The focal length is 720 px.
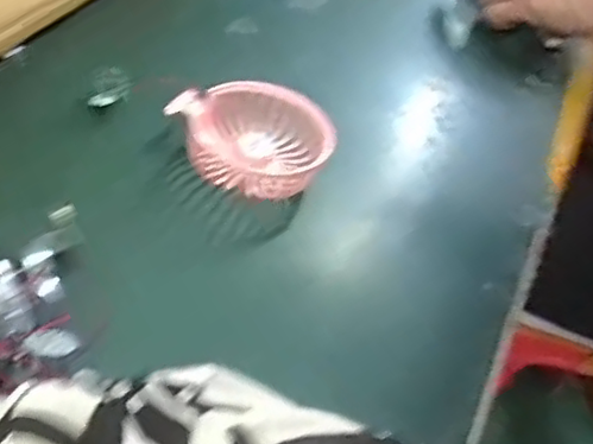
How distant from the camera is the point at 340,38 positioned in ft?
2.580

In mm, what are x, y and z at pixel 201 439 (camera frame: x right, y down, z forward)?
(-28, 63, 213)

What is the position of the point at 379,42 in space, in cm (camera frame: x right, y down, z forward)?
(7.9, -18.5, 77.1)

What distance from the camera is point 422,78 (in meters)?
0.767

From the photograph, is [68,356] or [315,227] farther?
[315,227]

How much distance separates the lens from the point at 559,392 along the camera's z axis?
1287 millimetres

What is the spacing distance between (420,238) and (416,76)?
17.0cm

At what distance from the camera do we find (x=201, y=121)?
47.4cm

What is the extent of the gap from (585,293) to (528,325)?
135mm

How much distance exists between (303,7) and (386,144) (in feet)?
0.730

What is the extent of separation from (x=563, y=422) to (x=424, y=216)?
24.92 inches

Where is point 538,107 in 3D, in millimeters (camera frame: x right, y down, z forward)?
(205, -104, 707)

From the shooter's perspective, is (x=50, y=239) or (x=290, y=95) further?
(x=290, y=95)

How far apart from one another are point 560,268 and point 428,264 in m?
0.196

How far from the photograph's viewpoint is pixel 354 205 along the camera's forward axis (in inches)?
32.98

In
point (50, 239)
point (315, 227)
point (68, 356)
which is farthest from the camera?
point (315, 227)

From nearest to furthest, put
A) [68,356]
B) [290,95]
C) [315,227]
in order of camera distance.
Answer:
[68,356] < [290,95] < [315,227]

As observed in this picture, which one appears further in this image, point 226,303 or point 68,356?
point 226,303

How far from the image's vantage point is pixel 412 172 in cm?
80.3

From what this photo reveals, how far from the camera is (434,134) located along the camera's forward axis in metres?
0.778

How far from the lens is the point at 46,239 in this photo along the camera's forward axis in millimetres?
387

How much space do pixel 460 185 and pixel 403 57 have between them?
0.140 meters

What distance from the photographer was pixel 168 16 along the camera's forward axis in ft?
2.048
